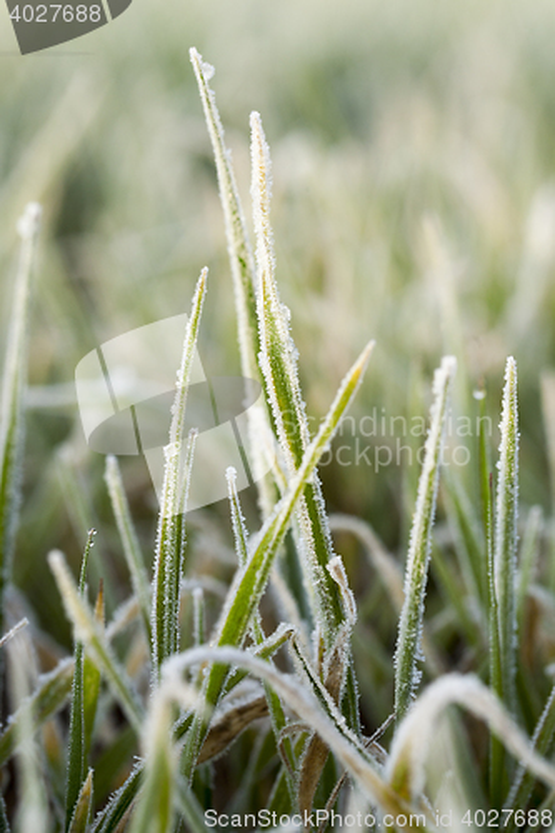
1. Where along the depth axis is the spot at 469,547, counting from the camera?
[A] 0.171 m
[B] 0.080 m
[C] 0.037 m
A
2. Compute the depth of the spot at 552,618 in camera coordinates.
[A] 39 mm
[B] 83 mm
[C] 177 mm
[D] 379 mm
C
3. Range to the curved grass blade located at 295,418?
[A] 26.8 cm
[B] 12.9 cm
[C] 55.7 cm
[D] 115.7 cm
B
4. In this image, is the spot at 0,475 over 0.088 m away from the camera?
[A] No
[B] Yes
B
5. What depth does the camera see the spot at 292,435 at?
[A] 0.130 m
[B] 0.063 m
A
